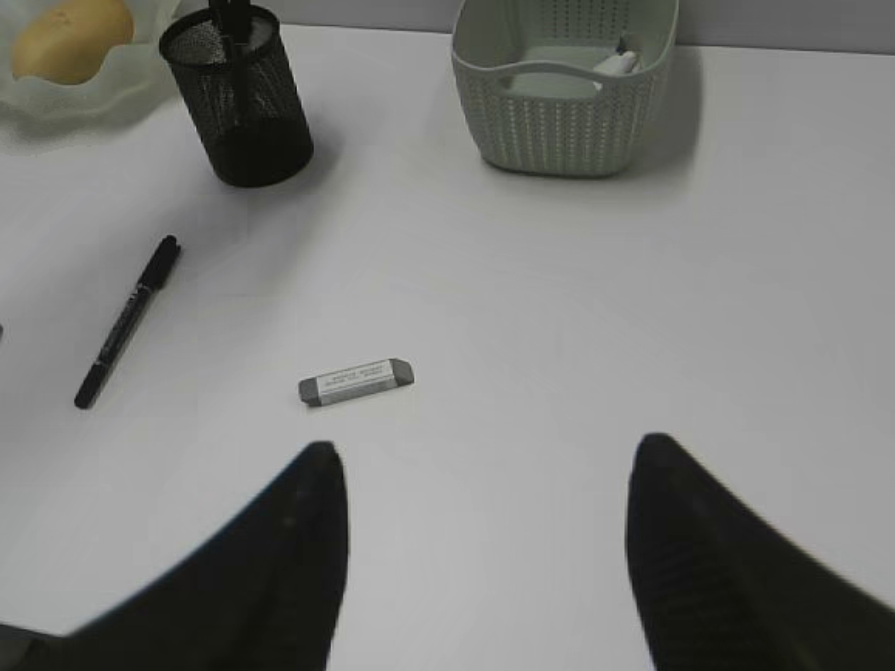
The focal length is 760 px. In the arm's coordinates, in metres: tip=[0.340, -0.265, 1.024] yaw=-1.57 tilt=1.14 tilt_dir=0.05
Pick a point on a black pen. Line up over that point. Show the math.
Black pen: pixel (125, 322)
Going straight down, the gripper lands: below the image
Error right in the image ≈ -0.246 m
Error up in the image ≈ 0.264 m
Image right, in the arm's axes = (cos(yaw), sin(yaw)) = (cos(-1.57), sin(-1.57)) = (0.001, -1.000)
Image up, in the arm's axes = (-sin(yaw), cos(yaw)) = (1.000, 0.001)
Move = error right · image right + error up · image up = -0.246 · (0.001, -1.000) + 0.264 · (1.000, 0.001) = (0.264, 0.246) m
Goal = tip + move = (0.340, -0.265) + (0.264, 0.246) = (0.604, -0.019) m
Distance to move = √(0.264² + 0.246²) = 0.361 m
Lined up before moving (within 0.02 m)? 0.361 ≥ 0.02, so no
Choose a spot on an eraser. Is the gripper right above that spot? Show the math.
Eraser: pixel (357, 382)
Going straight down, the gripper lands: below the image
Error right in the image ≈ -0.093 m
Error up in the image ≈ 0.204 m
Image right, in the arm's axes = (cos(yaw), sin(yaw)) = (cos(-1.57), sin(-1.57)) = (0.001, -1.000)
Image up, in the arm's axes = (-sin(yaw), cos(yaw)) = (1.000, 0.001)
Move = error right · image right + error up · image up = -0.093 · (0.001, -1.000) + 0.204 · (1.000, 0.001) = (0.204, 0.093) m
Goal = tip + move = (0.340, -0.265) + (0.204, 0.093) = (0.544, -0.172) m
Distance to move = √(0.204² + 0.093²) = 0.224 m
Lined up (within 0.02 m)? 0.224 ≥ 0.02, so no
